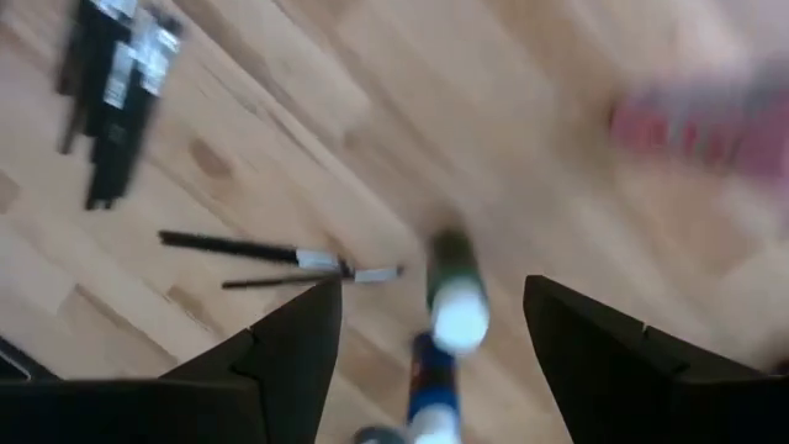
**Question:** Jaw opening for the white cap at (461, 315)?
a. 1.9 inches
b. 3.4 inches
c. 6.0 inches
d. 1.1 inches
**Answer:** d

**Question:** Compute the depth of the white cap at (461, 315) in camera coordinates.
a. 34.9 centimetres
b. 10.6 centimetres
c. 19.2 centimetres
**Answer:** c

